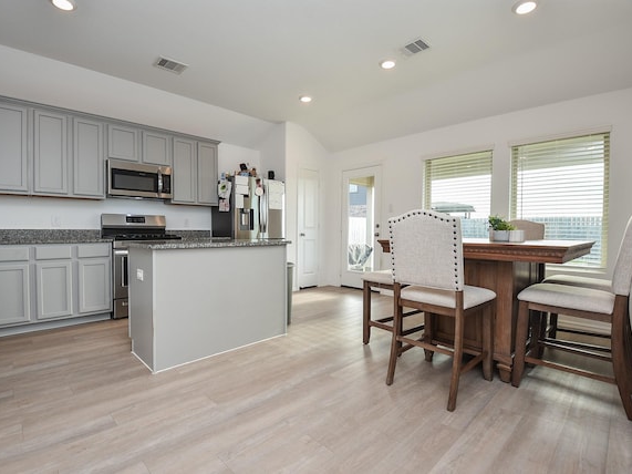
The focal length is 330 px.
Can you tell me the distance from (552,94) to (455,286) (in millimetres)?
2996

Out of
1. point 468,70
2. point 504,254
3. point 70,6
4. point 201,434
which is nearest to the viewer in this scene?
point 201,434

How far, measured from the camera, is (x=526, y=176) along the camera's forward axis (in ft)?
13.0

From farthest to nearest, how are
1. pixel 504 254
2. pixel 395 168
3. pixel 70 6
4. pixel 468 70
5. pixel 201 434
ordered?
1. pixel 395 168
2. pixel 468 70
3. pixel 70 6
4. pixel 504 254
5. pixel 201 434

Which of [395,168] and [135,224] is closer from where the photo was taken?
[135,224]

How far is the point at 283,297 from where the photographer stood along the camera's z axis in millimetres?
3106

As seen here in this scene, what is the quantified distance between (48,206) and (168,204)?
135 centimetres

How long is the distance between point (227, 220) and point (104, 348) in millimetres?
2427

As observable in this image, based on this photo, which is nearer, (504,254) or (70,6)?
(504,254)

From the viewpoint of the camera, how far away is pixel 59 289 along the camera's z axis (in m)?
3.35

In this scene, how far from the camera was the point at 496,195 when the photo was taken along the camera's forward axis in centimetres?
413

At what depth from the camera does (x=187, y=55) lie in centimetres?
319

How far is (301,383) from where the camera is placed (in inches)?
86.0

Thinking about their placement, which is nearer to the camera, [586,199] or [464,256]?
[464,256]

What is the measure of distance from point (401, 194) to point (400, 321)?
10.1 feet

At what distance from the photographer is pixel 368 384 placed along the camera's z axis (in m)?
2.18

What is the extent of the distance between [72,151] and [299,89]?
105 inches

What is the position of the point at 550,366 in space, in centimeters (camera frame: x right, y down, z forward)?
(140, 77, 202)

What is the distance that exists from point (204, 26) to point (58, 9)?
1.06 m

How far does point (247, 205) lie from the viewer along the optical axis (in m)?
4.85

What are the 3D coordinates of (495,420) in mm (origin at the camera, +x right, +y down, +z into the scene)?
(956, 979, 1797)

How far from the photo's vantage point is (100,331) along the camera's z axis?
129 inches

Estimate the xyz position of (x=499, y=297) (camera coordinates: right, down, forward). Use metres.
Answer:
(1.26, 0.41, 2.31)
